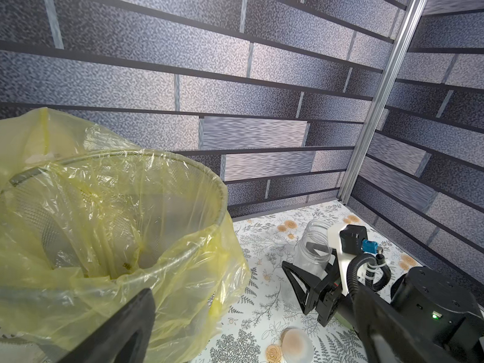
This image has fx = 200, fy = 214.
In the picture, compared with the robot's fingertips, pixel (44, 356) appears lower.
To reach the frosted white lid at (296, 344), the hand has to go right.
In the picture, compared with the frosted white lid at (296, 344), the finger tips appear higher.
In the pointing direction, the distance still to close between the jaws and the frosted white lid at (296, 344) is 5.7 in.
